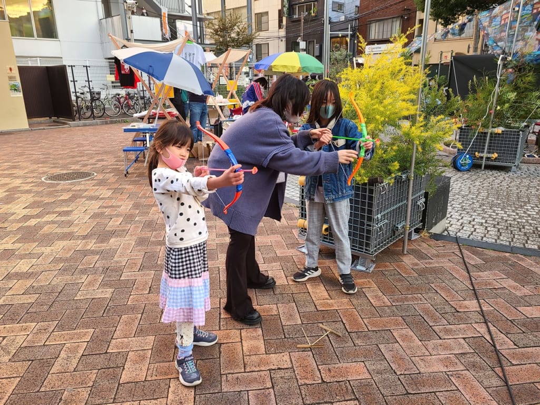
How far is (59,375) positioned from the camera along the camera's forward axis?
227cm

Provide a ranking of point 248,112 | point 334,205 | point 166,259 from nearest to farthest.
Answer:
point 166,259
point 248,112
point 334,205

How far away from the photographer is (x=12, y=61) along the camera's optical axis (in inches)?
485

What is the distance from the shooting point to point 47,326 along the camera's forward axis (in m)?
2.74

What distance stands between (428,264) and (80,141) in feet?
33.3

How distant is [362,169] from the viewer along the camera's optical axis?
3.30 m

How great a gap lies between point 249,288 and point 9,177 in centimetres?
574

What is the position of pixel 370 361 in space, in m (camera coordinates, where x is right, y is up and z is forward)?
(0.61, -0.97, 2.38)

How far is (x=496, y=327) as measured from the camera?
273 centimetres

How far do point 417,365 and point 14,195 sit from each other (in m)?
5.91

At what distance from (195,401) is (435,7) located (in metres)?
16.8

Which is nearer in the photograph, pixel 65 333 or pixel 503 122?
pixel 65 333

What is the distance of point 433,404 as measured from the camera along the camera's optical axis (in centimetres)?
205

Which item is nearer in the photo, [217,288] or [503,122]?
[217,288]

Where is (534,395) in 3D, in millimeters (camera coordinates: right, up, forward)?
(1434, -1045, 2128)

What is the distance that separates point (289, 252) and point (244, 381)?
71.4 inches

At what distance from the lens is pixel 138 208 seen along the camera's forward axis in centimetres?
519

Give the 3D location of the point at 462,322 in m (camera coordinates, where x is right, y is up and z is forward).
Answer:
(1.36, -0.85, 2.76)

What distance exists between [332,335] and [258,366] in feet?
1.90

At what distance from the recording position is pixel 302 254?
387 cm

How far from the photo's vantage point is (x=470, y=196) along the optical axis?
6006 millimetres

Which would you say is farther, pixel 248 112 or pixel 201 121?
pixel 201 121

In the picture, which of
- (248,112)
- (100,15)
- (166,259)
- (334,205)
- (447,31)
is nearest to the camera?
(166,259)
